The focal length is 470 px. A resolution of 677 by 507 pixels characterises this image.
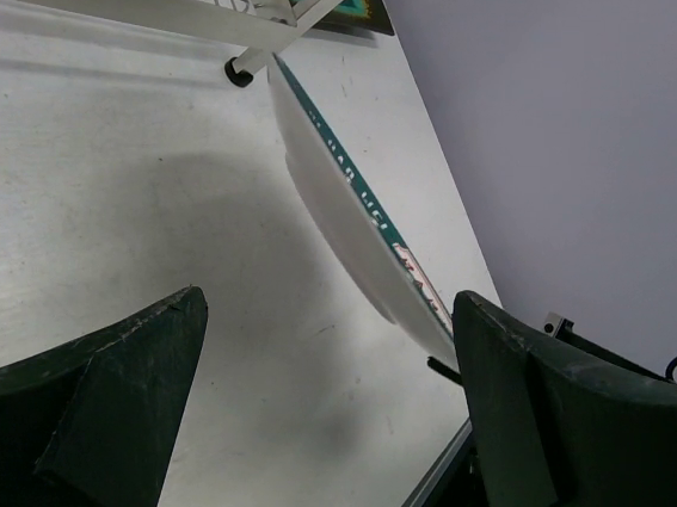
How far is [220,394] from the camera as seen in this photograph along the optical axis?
11.22 inches

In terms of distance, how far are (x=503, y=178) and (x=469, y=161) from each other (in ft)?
0.174

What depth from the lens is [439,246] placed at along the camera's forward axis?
0.554m

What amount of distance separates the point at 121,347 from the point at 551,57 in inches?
24.94

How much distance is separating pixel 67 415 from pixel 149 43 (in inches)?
12.08

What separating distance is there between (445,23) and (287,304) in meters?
0.498

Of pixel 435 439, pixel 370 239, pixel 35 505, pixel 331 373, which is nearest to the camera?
pixel 35 505

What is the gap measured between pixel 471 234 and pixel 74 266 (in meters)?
0.502

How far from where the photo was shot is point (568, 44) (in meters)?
0.566

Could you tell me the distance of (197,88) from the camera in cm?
34.0

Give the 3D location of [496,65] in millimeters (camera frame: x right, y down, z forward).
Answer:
(210, -252, 616)

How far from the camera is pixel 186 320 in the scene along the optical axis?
0.445ft

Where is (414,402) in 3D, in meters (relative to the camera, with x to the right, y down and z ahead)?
(0.070, 0.136, 0.429)

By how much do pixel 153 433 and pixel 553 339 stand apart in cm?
9.5

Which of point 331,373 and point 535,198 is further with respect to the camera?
point 535,198

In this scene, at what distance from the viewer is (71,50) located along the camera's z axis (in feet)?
0.901

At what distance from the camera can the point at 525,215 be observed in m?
0.642

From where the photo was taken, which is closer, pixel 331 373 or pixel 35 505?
pixel 35 505

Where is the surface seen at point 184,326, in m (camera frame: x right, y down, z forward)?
(-0.044, 0.021, 0.133)

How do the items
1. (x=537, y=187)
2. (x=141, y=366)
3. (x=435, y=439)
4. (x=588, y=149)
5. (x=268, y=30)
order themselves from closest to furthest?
(x=141, y=366) → (x=268, y=30) → (x=435, y=439) → (x=588, y=149) → (x=537, y=187)

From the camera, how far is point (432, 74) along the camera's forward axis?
2.186 feet

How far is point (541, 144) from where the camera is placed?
609 millimetres

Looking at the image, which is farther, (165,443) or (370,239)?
(370,239)
